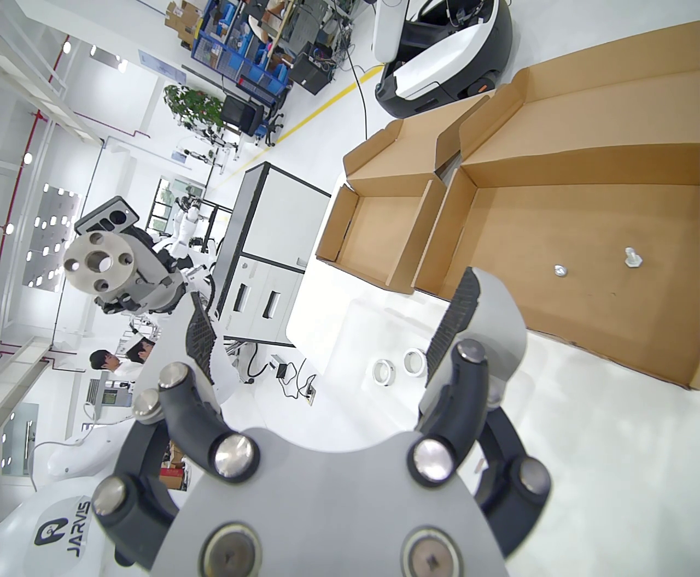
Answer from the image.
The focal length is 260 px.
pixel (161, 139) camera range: 521 cm
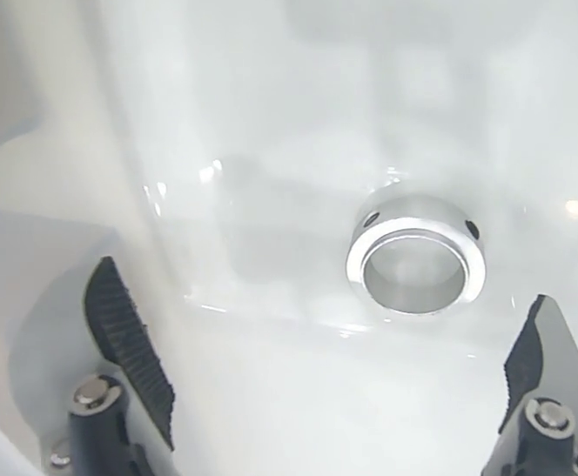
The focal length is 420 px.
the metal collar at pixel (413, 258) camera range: 15 cm
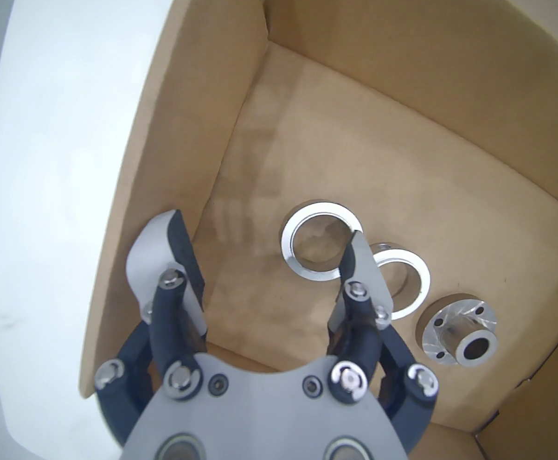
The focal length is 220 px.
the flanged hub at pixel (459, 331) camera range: 14 cm
